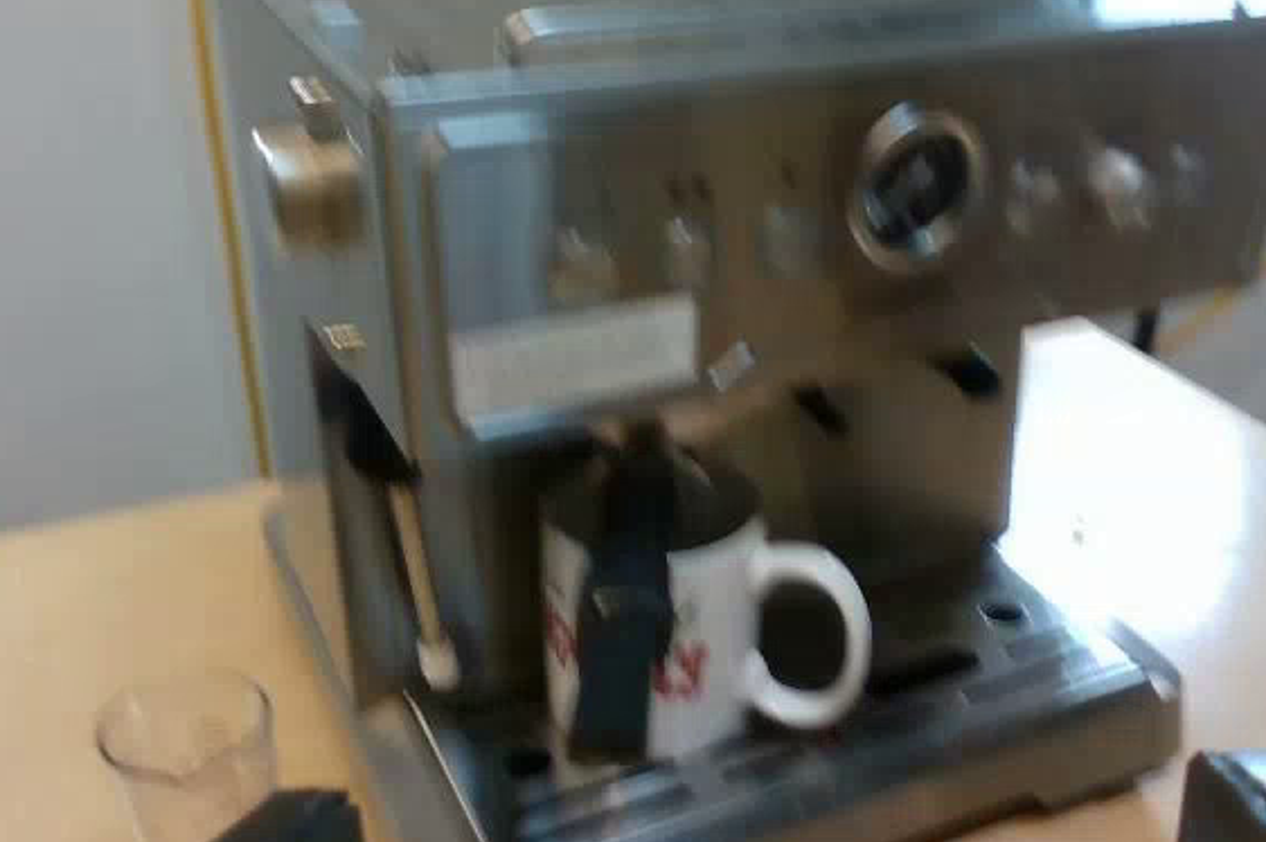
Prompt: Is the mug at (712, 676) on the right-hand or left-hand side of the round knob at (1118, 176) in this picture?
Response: left

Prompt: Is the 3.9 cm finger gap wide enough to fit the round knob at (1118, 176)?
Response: Yes

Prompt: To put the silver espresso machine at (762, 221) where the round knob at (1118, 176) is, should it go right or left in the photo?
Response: right

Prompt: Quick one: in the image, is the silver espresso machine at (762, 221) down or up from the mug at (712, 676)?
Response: up

